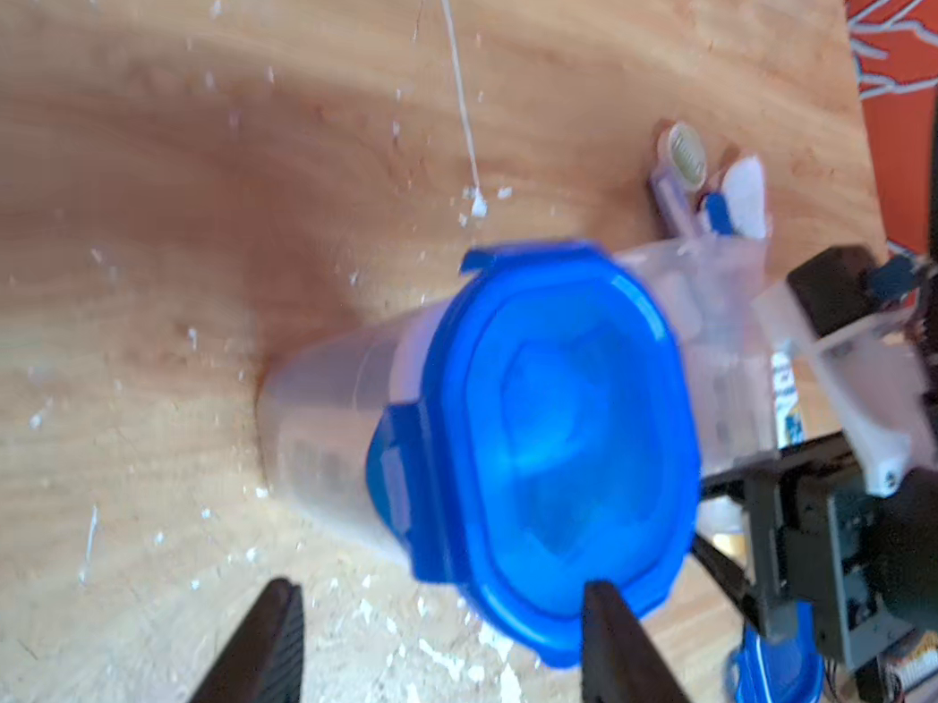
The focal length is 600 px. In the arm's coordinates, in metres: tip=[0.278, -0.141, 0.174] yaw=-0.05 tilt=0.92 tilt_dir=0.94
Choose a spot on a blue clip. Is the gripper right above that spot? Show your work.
Blue clip: at (390, 470)
Where the gripper would land: (200, 515)
Error right in the image ≈ 0.008 m
Error up in the image ≈ 0.018 m
Image right, in the arm's axes = (cos(yaw), sin(yaw)) = (cos(-0.05), sin(-0.05)) = (0.999, -0.050)
Image up, in the arm's axes = (-sin(yaw), cos(yaw)) = (0.050, 0.999)
Move = error right × image right + error up × image up = 0.008 × (0.999, -0.050) + 0.018 × (0.050, 0.999) = (0.009, 0.018) m
Target = tip + move = (0.278, -0.141) + (0.009, 0.018) = (0.287, -0.123) m
Length of the move = √(0.009² + 0.018²) = 0.02012 m
Lined up (within 0.02 m)? 0.02012 ≥ 0.02, so no
